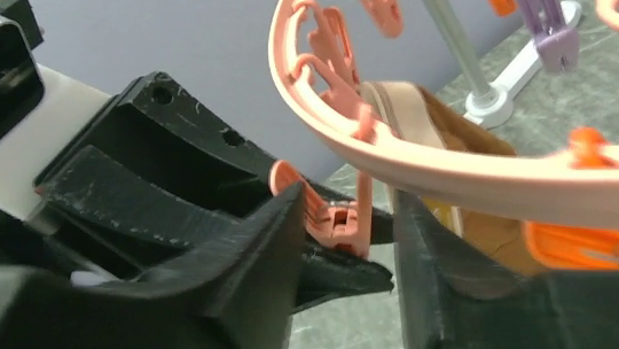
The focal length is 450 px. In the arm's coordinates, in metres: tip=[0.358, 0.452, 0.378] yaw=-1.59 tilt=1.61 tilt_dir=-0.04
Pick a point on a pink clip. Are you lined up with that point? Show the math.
Pink clip: at (336, 224)
Spot straight below the gripper: (374, 220)
Offset right in the picture ≈ -0.017 m
Offset up in the picture ≈ 0.004 m
Picture right, in the arm's axes = (cos(yaw), sin(yaw)) = (cos(-1.59), sin(-1.59)) = (-0.019, -1.000)
Picture up, in the arm's axes = (-sin(yaw), cos(yaw)) = (1.000, -0.019)
Move = offset right * picture right + offset up * picture up = -0.017 * (-0.019, -1.000) + 0.004 * (1.000, -0.019) = (0.004, 0.017) m
Target = tip + move = (0.358, 0.452) + (0.004, 0.017) = (0.362, 0.469) m
Distance to move = sqrt(0.004^2 + 0.017^2) = 0.017 m
Lined up (within 0.02 m)? 0.017 < 0.02, so yes
